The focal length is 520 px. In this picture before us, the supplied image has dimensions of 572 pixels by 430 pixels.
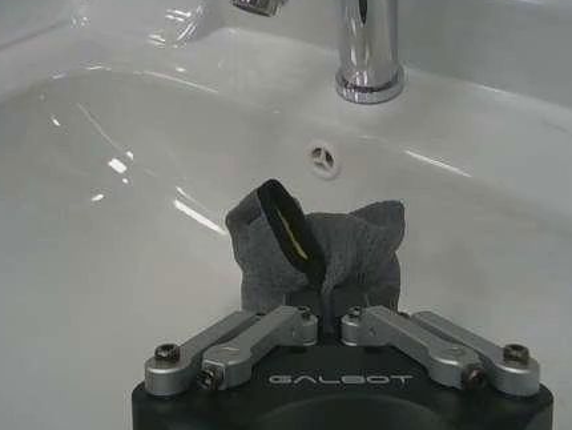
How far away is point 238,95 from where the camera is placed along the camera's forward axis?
0.404 meters

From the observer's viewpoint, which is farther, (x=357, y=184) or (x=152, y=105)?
(x=152, y=105)

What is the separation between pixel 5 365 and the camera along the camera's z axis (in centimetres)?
38.5

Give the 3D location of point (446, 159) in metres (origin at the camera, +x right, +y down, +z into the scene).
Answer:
(0.099, -0.035, 0.319)

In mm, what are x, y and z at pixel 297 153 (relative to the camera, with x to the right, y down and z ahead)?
(8, -45, 380)

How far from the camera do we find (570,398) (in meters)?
0.264

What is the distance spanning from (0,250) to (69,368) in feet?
0.384

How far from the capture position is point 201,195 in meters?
0.453

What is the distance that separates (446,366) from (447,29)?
0.296 metres

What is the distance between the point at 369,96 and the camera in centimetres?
36.5

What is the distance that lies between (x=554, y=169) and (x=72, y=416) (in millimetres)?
346

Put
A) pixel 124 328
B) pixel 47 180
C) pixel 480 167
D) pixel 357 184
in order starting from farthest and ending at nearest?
pixel 47 180 → pixel 124 328 → pixel 357 184 → pixel 480 167

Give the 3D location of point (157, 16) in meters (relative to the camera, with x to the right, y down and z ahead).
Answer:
(-0.124, -0.191, 0.491)

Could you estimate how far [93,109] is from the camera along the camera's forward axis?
466 millimetres

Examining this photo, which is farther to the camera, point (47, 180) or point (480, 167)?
point (47, 180)

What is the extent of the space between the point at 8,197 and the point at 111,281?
10.9 cm

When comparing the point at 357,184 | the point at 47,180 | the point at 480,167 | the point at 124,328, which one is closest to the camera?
the point at 480,167

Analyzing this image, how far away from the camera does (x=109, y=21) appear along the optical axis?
20.36 inches

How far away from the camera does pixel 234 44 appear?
46.1 centimetres

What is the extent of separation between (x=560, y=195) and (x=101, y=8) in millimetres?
471

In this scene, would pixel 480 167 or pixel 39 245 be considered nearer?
pixel 480 167

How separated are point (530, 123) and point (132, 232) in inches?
12.73

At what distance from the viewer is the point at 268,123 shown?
1.269 ft
